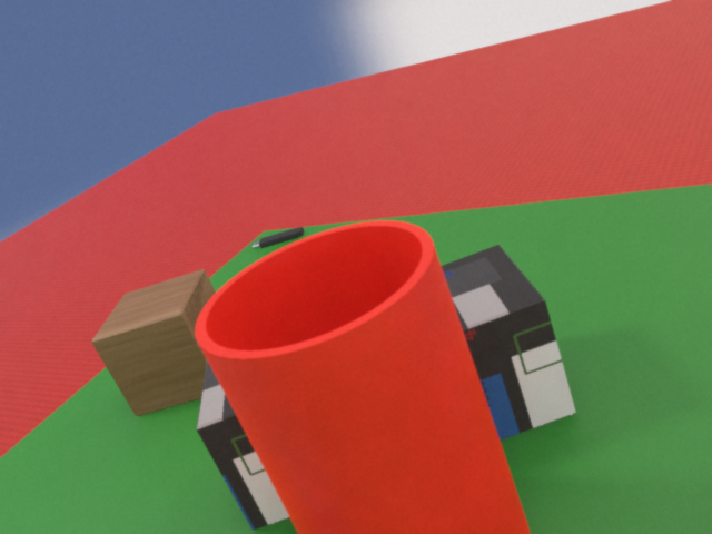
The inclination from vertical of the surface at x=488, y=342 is 0 degrees.
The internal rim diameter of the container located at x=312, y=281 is 2.6 inches.
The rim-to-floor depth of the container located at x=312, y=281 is 4.4 inches.
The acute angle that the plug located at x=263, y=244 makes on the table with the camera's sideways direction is 5 degrees.
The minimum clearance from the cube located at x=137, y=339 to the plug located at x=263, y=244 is 5.8 inches.
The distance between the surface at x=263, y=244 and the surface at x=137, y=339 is 8.3 inches.
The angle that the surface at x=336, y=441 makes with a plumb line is 0 degrees.
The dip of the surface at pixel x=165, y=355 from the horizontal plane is 90 degrees.
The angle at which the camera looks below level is 24 degrees.
